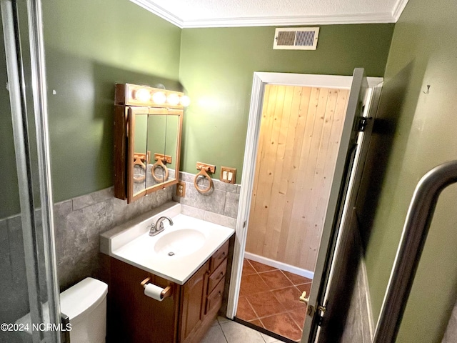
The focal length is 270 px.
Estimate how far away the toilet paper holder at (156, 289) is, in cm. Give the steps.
Opposite edges: (140, 283), (170, 294)
Physical size ≈ 19.2 cm
Size in the image = √((170 - 140)² + (294 - 283)²) = 32 px
Depth = focal length · physical size / size in the image = 270 · 19.2 / 32 = 162.0 cm
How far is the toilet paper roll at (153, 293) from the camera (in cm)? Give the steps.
Opposite edges: (144, 289), (163, 298)
Physical size ≈ 12.4 cm
Size in the image = √((163 - 144)² + (298 - 289)²) = 21 px
Depth = focal length · physical size / size in the image = 270 · 12.4 / 21 = 159.4 cm
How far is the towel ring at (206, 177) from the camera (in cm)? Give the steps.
Opposite edges: (197, 173), (209, 192)
Physical size ≈ 19.0 cm
Size in the image = √((209 - 197)² + (192 - 173)²) = 22 px
Depth = focal length · physical size / size in the image = 270 · 19.0 / 22 = 233.2 cm
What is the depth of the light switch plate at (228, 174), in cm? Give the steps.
Opposite edges: (220, 173), (236, 176)
Physical size ≈ 13.1 cm
Size in the image = √((236 - 220)² + (176 - 173)²) = 16 px
Depth = focal length · physical size / size in the image = 270 · 13.1 / 16 = 221.1 cm
